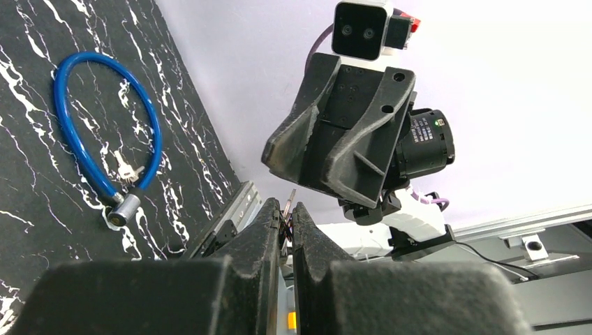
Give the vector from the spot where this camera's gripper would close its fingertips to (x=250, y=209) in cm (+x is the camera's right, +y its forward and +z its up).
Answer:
(-10.0, 63.3, -8.4)

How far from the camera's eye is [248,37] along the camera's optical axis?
68.5 centimetres

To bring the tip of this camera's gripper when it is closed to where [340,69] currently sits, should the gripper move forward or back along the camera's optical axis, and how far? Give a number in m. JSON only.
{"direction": "forward", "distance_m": 0.084}

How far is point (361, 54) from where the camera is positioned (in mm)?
249

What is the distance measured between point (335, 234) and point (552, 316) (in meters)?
3.28

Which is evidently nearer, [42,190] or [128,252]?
[42,190]

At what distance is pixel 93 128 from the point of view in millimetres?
402

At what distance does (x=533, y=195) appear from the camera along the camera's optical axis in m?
0.72

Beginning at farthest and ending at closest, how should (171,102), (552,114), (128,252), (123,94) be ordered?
1. (552,114)
2. (171,102)
3. (123,94)
4. (128,252)

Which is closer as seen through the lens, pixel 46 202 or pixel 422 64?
pixel 46 202

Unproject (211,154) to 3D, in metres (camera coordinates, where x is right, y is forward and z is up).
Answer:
(-0.180, 0.685, 0.036)

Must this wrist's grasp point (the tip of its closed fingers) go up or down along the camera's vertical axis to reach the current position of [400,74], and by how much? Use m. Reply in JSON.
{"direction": "up", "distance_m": 0.085}

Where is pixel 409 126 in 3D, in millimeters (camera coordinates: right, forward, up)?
(111, 282, 41)

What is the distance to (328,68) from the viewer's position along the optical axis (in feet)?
0.73

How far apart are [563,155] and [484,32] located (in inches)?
13.32

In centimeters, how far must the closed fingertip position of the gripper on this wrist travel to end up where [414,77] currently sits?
13.3

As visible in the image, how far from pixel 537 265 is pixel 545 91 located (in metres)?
0.39

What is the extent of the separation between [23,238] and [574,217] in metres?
1.02

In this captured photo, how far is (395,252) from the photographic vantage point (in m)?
0.54

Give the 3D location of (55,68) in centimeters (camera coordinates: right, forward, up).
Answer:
(-29.5, 37.4, 12.8)

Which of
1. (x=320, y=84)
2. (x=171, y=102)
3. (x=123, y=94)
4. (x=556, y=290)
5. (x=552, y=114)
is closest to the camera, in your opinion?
(x=320, y=84)

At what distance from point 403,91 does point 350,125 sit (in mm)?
43

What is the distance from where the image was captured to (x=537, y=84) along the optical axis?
2.061ft

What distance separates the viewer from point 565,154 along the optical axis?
2.212 ft

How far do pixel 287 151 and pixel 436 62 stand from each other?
609 millimetres

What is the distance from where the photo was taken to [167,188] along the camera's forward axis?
1.669 ft

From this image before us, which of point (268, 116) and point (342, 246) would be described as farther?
point (268, 116)
